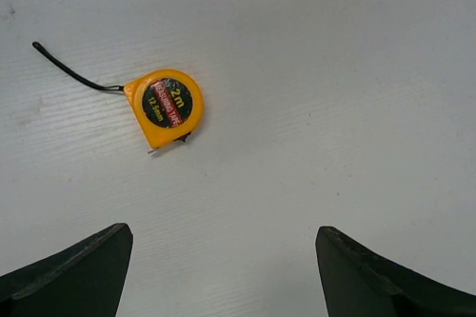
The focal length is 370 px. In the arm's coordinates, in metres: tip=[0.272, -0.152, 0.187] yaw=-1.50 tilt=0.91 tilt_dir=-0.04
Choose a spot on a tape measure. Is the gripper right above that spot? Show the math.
Tape measure: at (167, 102)
Spot straight below the gripper: (205, 214)
Gap right in the image: about -0.031 m
Gap up in the image: about 0.089 m
Image right, in the arm's axes = (cos(yaw), sin(yaw)) = (cos(-1.50), sin(-1.50)) = (0.071, -0.997)
Image up, in the arm's axes = (-sin(yaw), cos(yaw)) = (0.997, 0.071)
Move = gap right * image right + gap up * image up = -0.031 * (0.071, -0.997) + 0.089 * (0.997, 0.071) = (0.087, 0.037) m
Goal = tip + move = (0.272, -0.152) + (0.087, 0.037) = (0.359, -0.115) m
Length of the move = sqrt(0.087^2 + 0.037^2) = 0.095 m
Lined up (within 0.02 m)? 0.095 >= 0.02, so no
